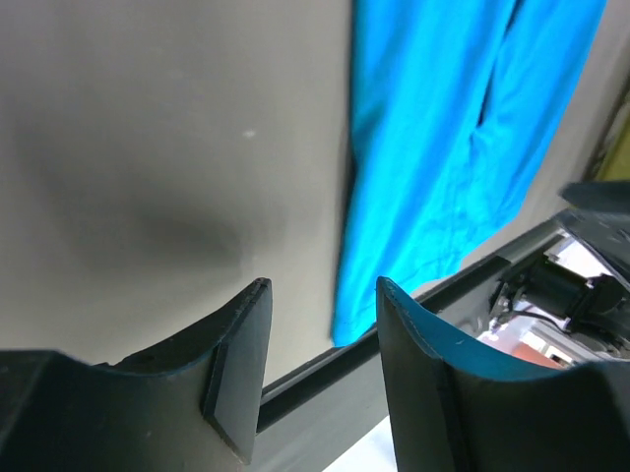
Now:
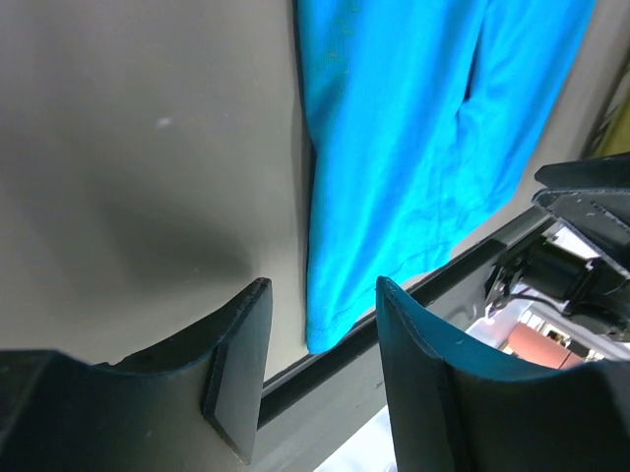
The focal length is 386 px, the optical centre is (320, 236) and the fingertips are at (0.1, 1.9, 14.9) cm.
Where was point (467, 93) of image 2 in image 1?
[480, 120]
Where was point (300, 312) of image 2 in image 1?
[328, 306]
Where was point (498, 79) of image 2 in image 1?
[507, 108]
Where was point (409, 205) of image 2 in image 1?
[427, 215]
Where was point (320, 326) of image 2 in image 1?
[346, 320]
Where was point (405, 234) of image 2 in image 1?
[422, 242]
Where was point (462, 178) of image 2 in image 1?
[473, 194]
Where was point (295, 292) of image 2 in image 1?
[326, 286]
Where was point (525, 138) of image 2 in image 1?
[529, 160]
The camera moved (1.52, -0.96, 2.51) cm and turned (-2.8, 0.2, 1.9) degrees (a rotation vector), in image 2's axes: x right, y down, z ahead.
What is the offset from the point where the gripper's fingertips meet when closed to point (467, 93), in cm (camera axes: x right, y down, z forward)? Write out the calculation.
Same point in image 1: (480, 120)
Lens distortion: small
Without the rotation = (480, 120) rotated by (2.8, -0.2, -1.9) degrees = (477, 94)
Disparity in x = 477 - 467 = 10 px
Pixels from centre = 477 - 320 = 157 px
Depth = (focal length * move right - pixels from centre * move ahead) / disparity = (386 * 1.52 - 157 * 2.51) / 10 = (586.72 - 394.07) / 10 = 192.65 / 10 = 19.3 cm
Right of the camera = (x - centre x) * depth / focal length = (467 - 320) * 19.3 / 386 = 7.3 cm
Down from the camera = (y - centre y) * depth / focal length = (93 - 236) * 19.3 / 386 = -7.2 cm
Offset = (right, down, depth) - fingertips = (7.3, -7.2, 19.3) - (0.1, 1.9, 14.9) = (7.2, -9.1, 4.4) cm
Would the fingertips close on that exact spot? no
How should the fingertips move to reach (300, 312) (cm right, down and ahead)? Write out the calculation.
Same point in image 1: (328, 306)
Lens distortion: small
Without the rotation = (328, 306) rotated by (2.8, -0.2, -1.9) degrees = (329, 286)
Disparity in x = 329 - 300 = 29 px
Pixels from centre = 329 - 320 = 9 px
Depth = (focal length * move right - pixels from centre * move ahead) / disparity = (386 * 1.52 - 9 * 2.51) / 29 = (586.72 - 22.59) / 29 = 564.13 / 29 = 19.5 cm
Right of the camera = (x - centre x) * depth / focal length = (300 - 320) * 19.5 / 386 = -1.0 cm
Down from the camera = (y - centre y) * depth / focal length = (312 - 236) * 19.5 / 386 = 3.8 cm
Offset = (right, down, depth) - fingertips = (-1.0, 3.8, 19.5) - (0.1, 1.9, 14.9) = (-1.1, 1.9, 4.6) cm
Would the fingertips close on that exact spot? no
